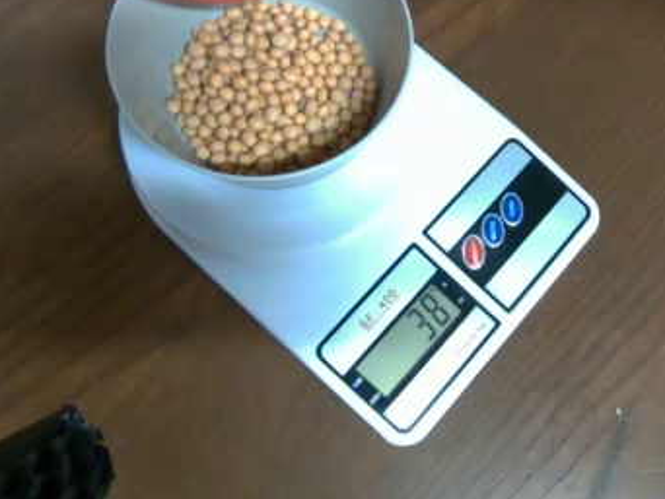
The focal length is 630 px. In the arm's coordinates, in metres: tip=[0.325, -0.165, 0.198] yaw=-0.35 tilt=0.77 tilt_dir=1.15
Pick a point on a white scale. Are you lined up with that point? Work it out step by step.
White scale: pixel (358, 259)
Going straight down, the gripper lands at: (370, 437)
Gap right in the image ~ -0.007 m
Gap up in the image ~ 0.078 m
Image right, in the arm's axes = (cos(yaw), sin(yaw)) = (cos(-0.35), sin(-0.35)) = (0.939, -0.343)
Image up, in the arm's axes = (-sin(yaw), cos(yaw)) = (0.343, 0.939)
Move = gap right * image right + gap up * image up = -0.007 * (0.939, -0.343) + 0.078 * (0.343, 0.939) = (0.020, 0.076) m
Target = tip + move = (0.325, -0.165) + (0.020, 0.076) = (0.345, -0.089) m
Length of the move = sqrt(0.020**2 + 0.076**2) = 0.079 m
Lined up (within 0.02 m)? 0.079 >= 0.02, so no
